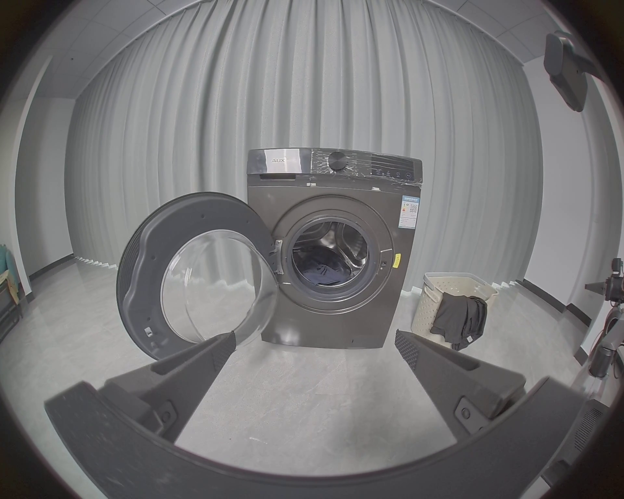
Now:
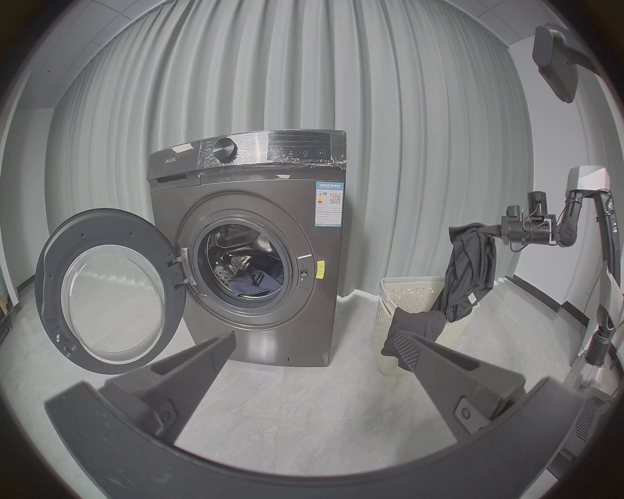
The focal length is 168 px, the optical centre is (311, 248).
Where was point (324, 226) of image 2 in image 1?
[404, 228]
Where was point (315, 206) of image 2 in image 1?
[400, 212]
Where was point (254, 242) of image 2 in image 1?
[318, 240]
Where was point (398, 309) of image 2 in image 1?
[445, 293]
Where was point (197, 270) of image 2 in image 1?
[289, 260]
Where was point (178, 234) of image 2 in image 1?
[275, 227]
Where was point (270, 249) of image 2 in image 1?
[332, 245]
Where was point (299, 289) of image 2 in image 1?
[376, 276]
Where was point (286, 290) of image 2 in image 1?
[366, 277]
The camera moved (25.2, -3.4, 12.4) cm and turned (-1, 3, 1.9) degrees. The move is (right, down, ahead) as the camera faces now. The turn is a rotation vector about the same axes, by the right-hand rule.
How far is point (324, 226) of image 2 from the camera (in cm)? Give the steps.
Match in image 1: (404, 228)
Lens distortion: too large to triangulate
Depth ≈ 42.0 cm
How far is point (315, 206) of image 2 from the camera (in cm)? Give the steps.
Match in image 1: (400, 212)
Lens distortion: too large to triangulate
Depth ≈ 40.2 cm
